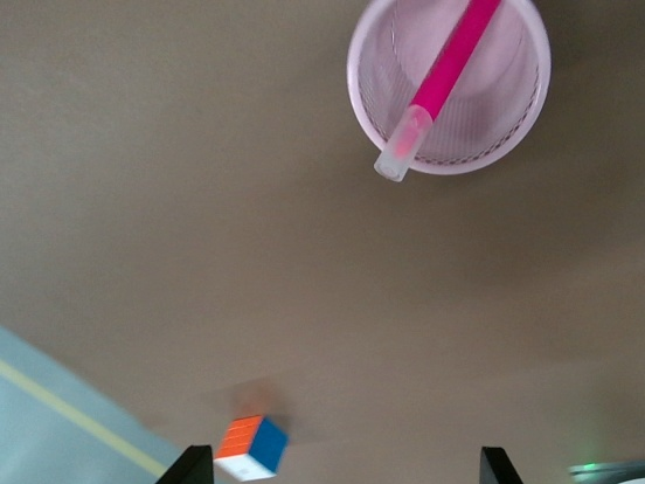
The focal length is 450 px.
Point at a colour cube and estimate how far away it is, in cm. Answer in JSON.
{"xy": [251, 447], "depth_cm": 59.2}
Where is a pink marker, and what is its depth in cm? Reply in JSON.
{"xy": [438, 88], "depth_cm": 22.7}
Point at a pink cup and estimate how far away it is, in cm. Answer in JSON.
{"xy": [514, 130], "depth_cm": 21.9}
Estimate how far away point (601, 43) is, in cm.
26.0
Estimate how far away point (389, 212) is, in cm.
36.3
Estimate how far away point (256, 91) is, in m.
0.314
